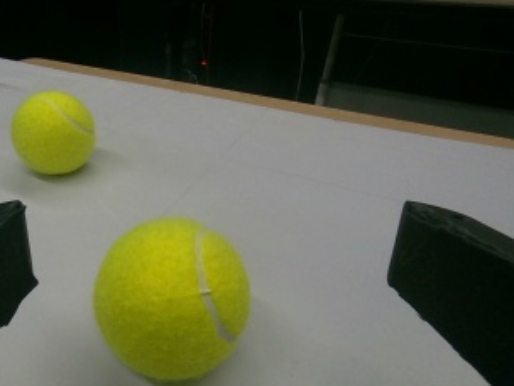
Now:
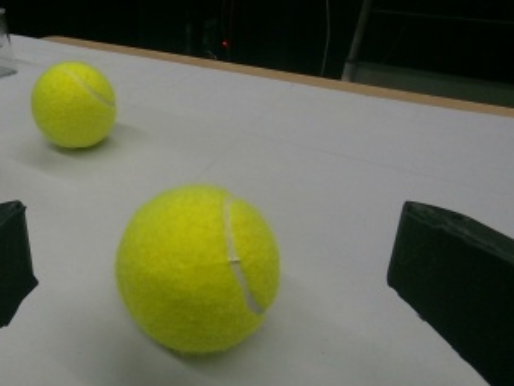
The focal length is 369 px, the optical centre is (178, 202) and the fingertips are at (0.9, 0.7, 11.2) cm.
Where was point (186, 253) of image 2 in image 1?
[160, 286]
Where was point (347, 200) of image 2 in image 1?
[318, 224]
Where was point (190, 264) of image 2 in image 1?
[163, 297]
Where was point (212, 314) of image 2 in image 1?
[184, 343]
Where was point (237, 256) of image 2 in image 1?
[208, 288]
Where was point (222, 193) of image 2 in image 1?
[194, 227]
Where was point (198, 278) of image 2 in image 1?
[171, 310]
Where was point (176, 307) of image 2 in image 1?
[151, 338]
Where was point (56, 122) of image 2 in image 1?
[36, 150]
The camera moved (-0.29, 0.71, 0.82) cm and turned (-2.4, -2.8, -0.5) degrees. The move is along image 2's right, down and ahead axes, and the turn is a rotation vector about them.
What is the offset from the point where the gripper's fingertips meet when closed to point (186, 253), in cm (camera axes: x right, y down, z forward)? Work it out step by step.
Same point in image 1: (160, 286)
Lens distortion: small
Corrected for the turn = (160, 286) rotated by (2.4, 2.8, 0.5) degrees = (177, 270)
Parallax in y = 270 − 253 = 17 px
Pixels from centre = 270 − 202 = 68 px
Depth = (focal length × move down − pixels from centre × move ahead) / parallax = (369 × 0.71 − 68 × 0.82) / 17 = (261.99 − 55.76) / 17 = 206.23 / 17 = 12.1 cm
Right of the camera = (x − centre x) × depth / focal length = (186 − 178) × 12.1 / 369 = 0.3 cm
Down from the camera = (y − centre y) × depth / focal length = (253 − 202) × 12.1 / 369 = 1.7 cm
Offset = (right, down, depth) − fingertips = (0.3, 1.7, 12.1) − (0.9, 0.7, 11.2) = (-0.6, 1.0, 0.9) cm
Between the fingers? maybe
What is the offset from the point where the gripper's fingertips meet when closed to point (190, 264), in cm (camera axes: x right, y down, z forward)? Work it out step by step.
Same point in image 1: (163, 297)
Lens distortion: small
Corrected for the turn = (163, 297) rotated by (2.4, 2.8, 0.5) degrees = (180, 281)
Parallax in y = 281 − 264 = 17 px
Pixels from centre = 281 − 202 = 79 px
Depth = (focal length × move down − pixels from centre × move ahead) / parallax = (369 × 0.71 − 79 × 0.82) / 17 = (261.99 − 64.78) / 17 = 197.21 / 17 = 11.6 cm
Right of the camera = (x − centre x) × depth / focal length = (190 − 178) × 11.6 / 369 = 0.4 cm
Down from the camera = (y − centre y) × depth / focal length = (264 − 202) × 11.6 / 369 = 1.9 cm
Offset = (right, down, depth) − fingertips = (0.4, 1.9, 11.6) − (0.9, 0.7, 11.2) = (-0.5, 1.2, 0.4) cm
Between the fingers? maybe
